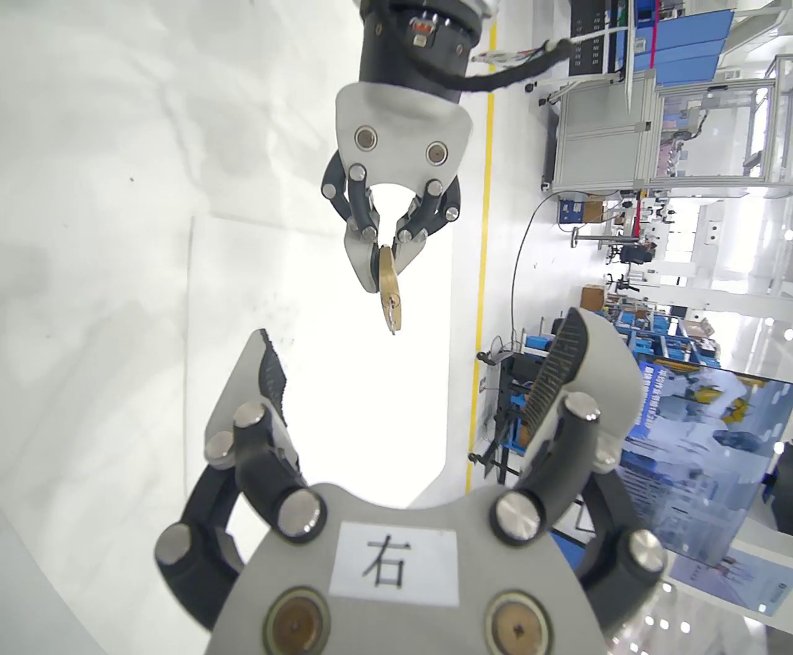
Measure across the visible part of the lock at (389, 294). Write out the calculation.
Real size ≈ 5.6 cm
Opposite edges: (383, 247), (395, 332)
Size in the image = √((395 - 383)² + (332 - 247)²) = 86 px
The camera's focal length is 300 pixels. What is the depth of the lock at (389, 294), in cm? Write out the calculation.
Depth = focal length × real size / size in the image = 300 × 5.6 / 86 = 19.5 cm
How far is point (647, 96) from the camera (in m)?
2.325
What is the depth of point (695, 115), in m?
2.249
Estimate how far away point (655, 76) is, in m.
2.264
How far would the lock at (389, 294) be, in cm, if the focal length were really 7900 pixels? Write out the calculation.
Depth = focal length × real size / size in the image = 7900 × 5.6 / 86 = 514.4 cm
